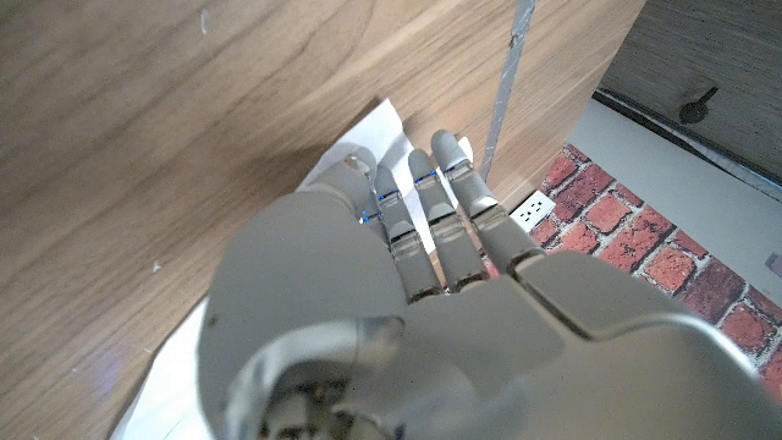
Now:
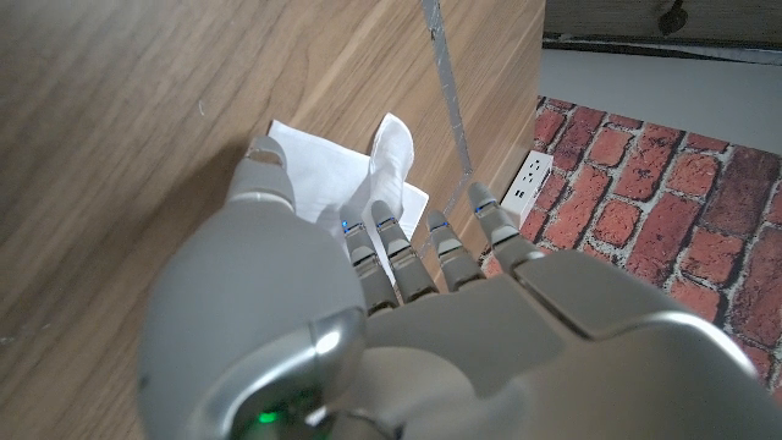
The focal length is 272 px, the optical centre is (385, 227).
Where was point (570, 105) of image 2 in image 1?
[585, 158]
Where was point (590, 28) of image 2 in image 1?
[621, 87]
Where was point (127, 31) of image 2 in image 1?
out of view
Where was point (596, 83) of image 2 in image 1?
[607, 142]
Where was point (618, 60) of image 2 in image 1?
[633, 128]
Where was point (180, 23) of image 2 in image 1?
out of view
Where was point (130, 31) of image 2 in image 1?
out of view
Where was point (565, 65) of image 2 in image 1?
[585, 112]
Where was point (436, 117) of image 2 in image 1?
[476, 134]
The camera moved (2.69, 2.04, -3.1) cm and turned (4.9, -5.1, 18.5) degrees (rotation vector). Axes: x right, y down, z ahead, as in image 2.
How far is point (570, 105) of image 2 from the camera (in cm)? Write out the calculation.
Match in image 1: (585, 158)
Lens distortion: small, but non-square pixels can throw off triangulation
Estimated depth ≈ 68.2 cm
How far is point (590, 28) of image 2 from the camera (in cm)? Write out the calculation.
Match in image 1: (621, 87)
Lens distortion: small, but non-square pixels can throw off triangulation
Estimated depth ≈ 138.9 cm
